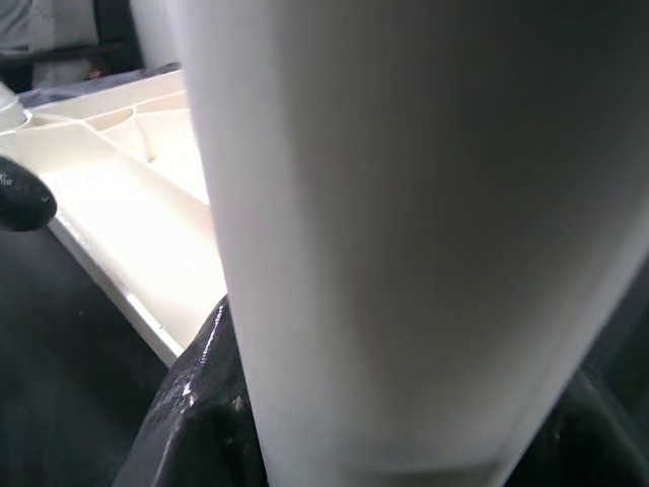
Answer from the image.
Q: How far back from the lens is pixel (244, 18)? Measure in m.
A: 0.039 m.
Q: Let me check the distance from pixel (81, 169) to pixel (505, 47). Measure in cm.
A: 25.4 cm.
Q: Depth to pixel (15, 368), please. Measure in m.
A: 0.139 m.
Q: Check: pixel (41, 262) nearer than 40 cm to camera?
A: Yes.
